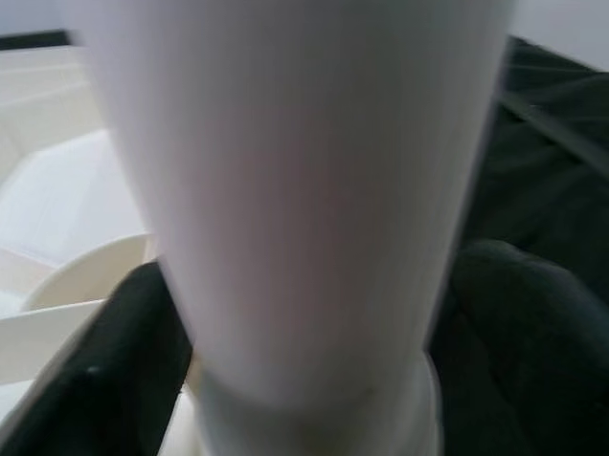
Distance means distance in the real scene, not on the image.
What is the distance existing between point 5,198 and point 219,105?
27.4cm

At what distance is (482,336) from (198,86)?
2.78 inches

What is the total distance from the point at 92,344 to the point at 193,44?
0.151ft

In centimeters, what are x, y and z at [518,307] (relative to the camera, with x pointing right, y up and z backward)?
(3.8, -1.4, -6.8)

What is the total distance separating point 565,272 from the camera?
0.224 feet

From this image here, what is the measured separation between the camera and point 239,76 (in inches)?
1.70

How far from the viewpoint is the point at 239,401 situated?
0.068 meters

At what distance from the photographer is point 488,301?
0.240 feet

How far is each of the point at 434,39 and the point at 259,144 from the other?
0.025 m

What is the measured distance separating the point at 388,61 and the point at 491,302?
5.1cm

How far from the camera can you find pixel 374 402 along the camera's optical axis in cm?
6.5

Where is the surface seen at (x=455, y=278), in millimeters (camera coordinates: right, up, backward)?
(30, -10, -78)

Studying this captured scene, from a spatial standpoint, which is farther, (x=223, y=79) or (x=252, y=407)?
(x=252, y=407)

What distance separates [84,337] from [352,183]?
0.048 m

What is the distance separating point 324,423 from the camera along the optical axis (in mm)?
64

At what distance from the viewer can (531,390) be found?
0.063 m

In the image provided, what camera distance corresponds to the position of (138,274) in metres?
0.071

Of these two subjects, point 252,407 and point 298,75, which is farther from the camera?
point 252,407

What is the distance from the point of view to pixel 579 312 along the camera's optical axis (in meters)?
0.062

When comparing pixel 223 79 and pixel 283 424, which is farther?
pixel 283 424

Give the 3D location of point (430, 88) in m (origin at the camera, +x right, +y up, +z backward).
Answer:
(0.016, 0.018, -0.050)
